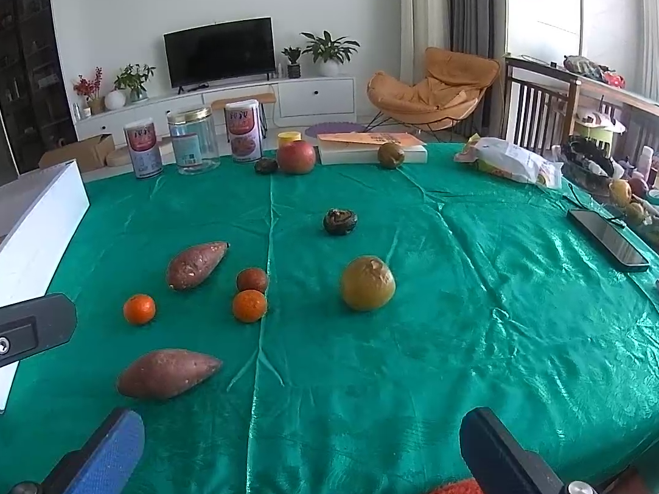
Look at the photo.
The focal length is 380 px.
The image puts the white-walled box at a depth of 0.342 m.
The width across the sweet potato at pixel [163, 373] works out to 0.039 m.
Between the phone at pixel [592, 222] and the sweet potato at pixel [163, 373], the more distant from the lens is the phone.
